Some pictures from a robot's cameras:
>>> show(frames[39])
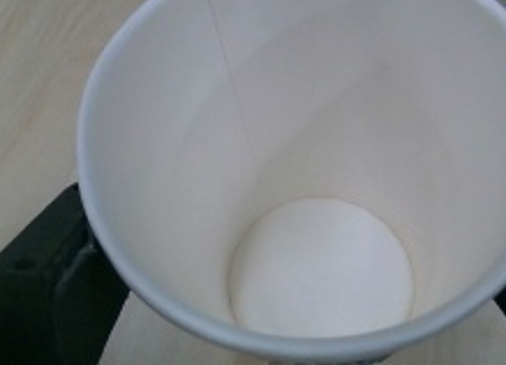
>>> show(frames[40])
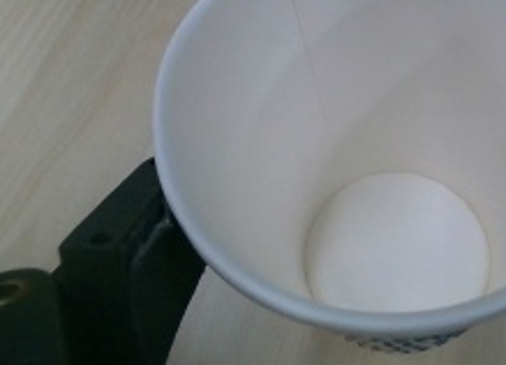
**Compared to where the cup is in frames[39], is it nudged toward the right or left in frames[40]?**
right

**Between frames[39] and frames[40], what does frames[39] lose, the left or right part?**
left

